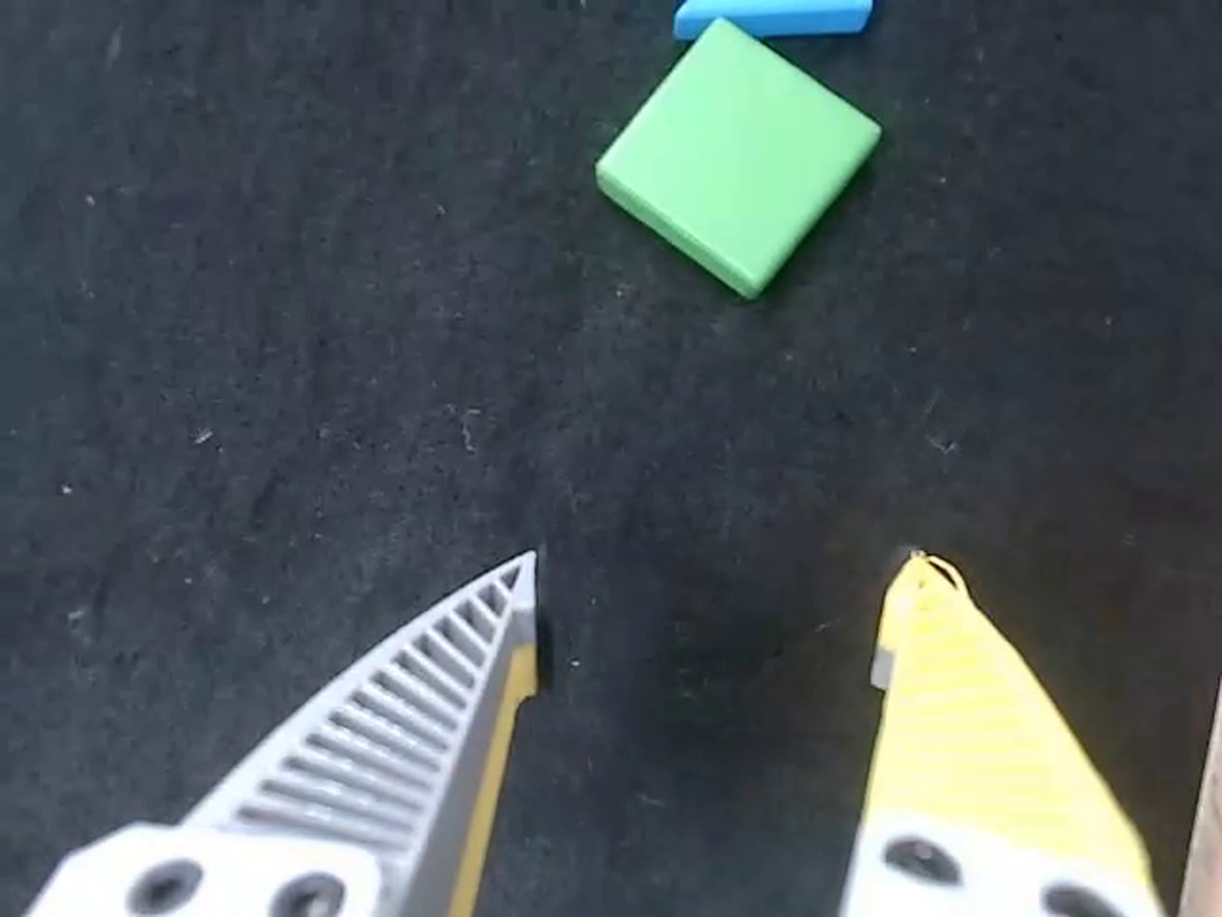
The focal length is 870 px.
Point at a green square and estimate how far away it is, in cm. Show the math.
Location: (739, 155)
Opposite edges: (670, 242), (799, 71)
Span in the image = √((799 - 670)² + (242 - 71)²) = 214 px
Real span ≈ 3.7 cm
Depth = focal length × real span / span in the image = 870 × 3.7 / 214 = 15.0 cm
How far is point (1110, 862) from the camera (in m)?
0.075
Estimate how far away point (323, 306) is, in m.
0.161
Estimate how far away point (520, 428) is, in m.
0.155
